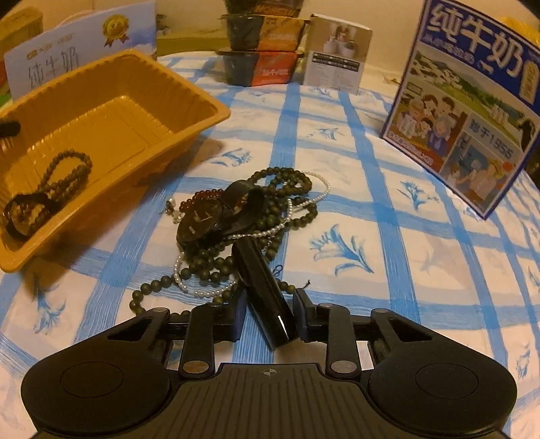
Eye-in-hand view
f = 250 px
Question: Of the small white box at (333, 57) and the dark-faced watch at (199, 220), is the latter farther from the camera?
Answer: nope

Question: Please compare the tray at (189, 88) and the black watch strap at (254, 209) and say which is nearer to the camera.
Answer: black watch strap

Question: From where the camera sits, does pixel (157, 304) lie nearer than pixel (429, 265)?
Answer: yep

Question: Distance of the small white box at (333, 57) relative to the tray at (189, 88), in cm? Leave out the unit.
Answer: 38.2

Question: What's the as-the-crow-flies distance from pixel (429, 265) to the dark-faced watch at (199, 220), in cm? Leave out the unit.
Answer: 21.4

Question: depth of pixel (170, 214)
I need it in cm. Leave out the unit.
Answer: 21.6

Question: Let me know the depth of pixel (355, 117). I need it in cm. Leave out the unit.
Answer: 41.6

